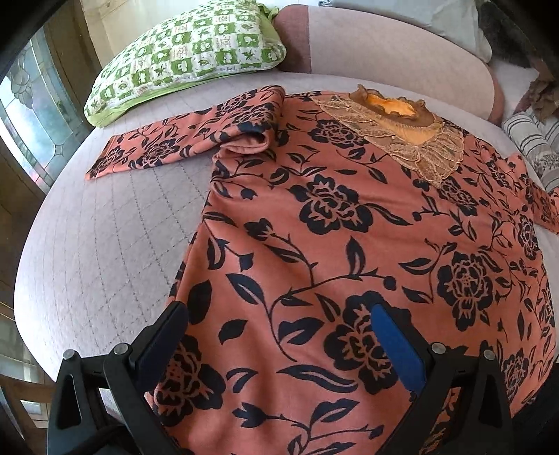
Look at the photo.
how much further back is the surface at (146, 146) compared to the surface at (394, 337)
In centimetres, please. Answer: 18.9cm.
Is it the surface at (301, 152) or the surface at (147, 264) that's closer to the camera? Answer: The surface at (147, 264).
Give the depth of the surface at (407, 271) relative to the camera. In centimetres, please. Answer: 14.8cm.
